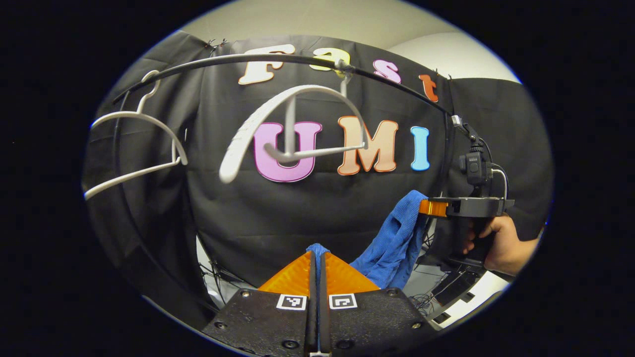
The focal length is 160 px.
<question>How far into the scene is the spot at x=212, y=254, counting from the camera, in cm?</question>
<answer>Approximately 63.1 centimetres</answer>
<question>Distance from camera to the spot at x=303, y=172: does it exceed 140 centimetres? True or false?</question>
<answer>False</answer>
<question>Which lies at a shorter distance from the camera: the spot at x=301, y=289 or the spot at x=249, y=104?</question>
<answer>The spot at x=301, y=289</answer>
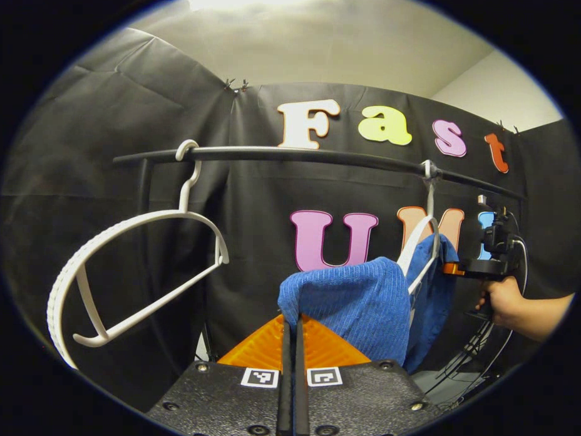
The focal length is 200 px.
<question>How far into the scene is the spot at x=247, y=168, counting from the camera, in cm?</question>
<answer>Approximately 80.0 centimetres</answer>
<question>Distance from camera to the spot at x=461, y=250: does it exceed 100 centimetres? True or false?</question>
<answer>False</answer>
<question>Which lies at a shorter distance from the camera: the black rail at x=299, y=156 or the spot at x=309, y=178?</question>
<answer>The black rail at x=299, y=156</answer>
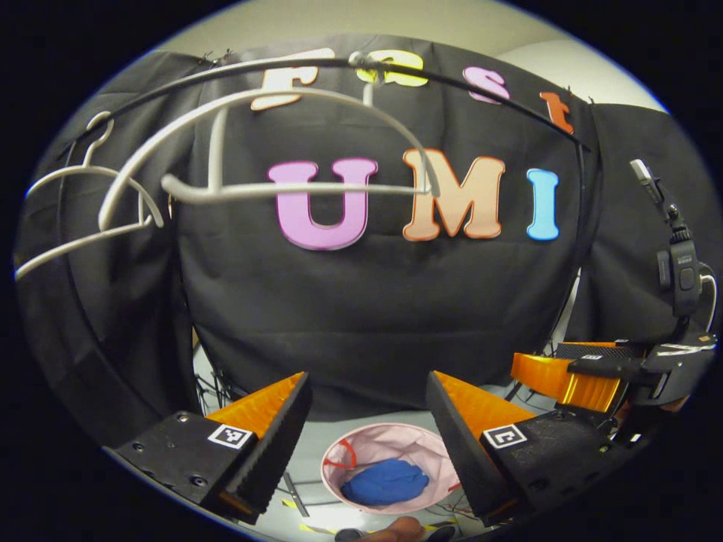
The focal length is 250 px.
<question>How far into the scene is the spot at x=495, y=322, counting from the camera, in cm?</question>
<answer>Approximately 69.9 centimetres</answer>
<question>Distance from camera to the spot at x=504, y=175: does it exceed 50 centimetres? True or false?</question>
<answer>True</answer>
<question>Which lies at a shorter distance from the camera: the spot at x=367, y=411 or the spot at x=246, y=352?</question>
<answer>The spot at x=246, y=352</answer>
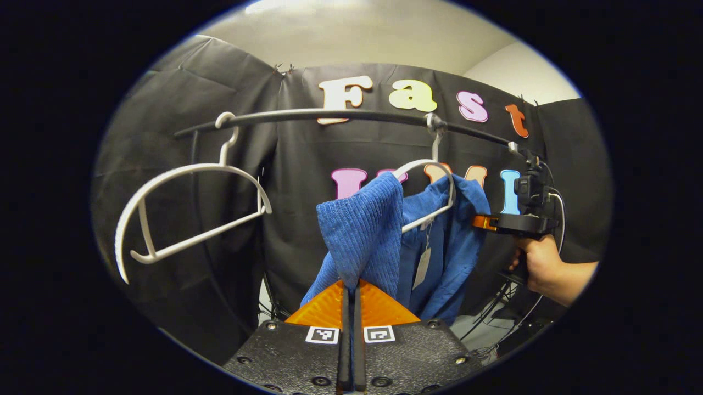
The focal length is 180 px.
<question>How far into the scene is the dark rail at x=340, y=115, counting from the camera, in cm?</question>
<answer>Approximately 21.6 centimetres</answer>
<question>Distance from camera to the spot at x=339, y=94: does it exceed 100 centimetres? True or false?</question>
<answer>False</answer>
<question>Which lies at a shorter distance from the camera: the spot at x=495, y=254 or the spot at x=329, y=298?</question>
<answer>The spot at x=329, y=298</answer>
